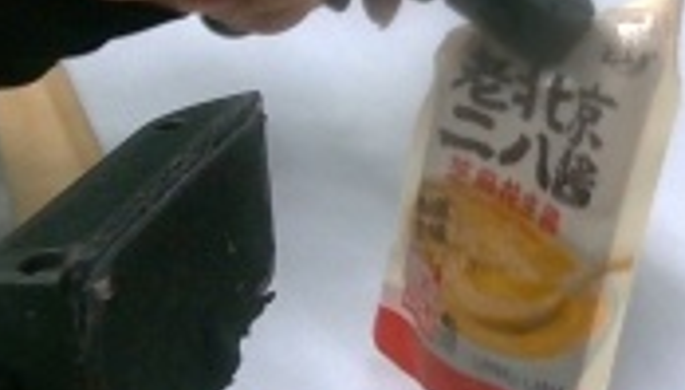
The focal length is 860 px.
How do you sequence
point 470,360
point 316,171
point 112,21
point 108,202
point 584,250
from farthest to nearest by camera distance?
point 316,171 → point 112,21 → point 470,360 → point 584,250 → point 108,202

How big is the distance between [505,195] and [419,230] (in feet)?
0.131

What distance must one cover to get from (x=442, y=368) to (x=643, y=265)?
104mm

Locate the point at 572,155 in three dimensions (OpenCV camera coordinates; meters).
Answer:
(0.068, -0.011, 0.248)

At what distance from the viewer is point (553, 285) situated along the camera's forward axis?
0.869 feet

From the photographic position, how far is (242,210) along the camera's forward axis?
9.0 centimetres

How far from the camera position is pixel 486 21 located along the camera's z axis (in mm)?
242

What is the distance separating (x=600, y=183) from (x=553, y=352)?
6.1cm

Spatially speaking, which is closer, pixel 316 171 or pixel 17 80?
pixel 17 80

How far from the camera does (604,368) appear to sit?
26.7cm

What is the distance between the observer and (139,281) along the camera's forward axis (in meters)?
0.074

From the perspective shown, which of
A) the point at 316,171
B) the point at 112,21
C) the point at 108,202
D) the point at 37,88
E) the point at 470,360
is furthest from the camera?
the point at 37,88

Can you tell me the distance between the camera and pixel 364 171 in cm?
42.8

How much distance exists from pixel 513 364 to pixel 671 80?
0.357 feet

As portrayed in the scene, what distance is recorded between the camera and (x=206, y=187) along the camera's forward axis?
83 millimetres

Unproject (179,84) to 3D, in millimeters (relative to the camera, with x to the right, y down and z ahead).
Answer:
(-90, -64, 517)

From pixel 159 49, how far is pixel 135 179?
492 mm

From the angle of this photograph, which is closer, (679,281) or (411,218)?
(411,218)

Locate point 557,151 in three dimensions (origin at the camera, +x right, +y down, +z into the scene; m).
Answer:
(0.064, -0.013, 0.251)

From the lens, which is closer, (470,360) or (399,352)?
(470,360)

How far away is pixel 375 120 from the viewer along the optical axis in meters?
0.462

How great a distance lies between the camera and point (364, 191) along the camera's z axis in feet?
1.368

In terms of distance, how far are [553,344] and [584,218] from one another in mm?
45
